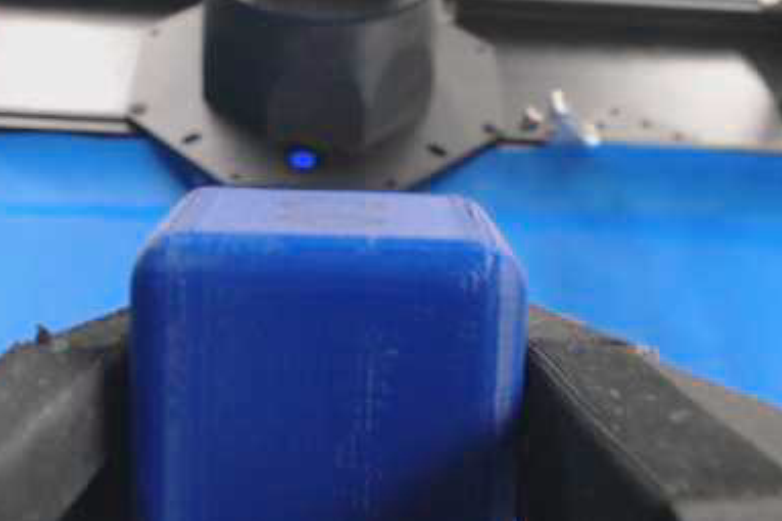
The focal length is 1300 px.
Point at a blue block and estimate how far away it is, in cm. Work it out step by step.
Pixel: (327, 413)
Endpoints: (129, 403), (515, 417)
Size in pixels = sqrt((515 - 129)**2 + (417 - 403)**2) = 386 px
Real size ~ 3.8 cm
Depth = focal length * real size / size in pixels = 1300 * 3.8 / 386 = 12.8 cm
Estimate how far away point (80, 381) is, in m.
0.12
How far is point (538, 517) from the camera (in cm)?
13.6
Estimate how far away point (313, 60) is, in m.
0.62
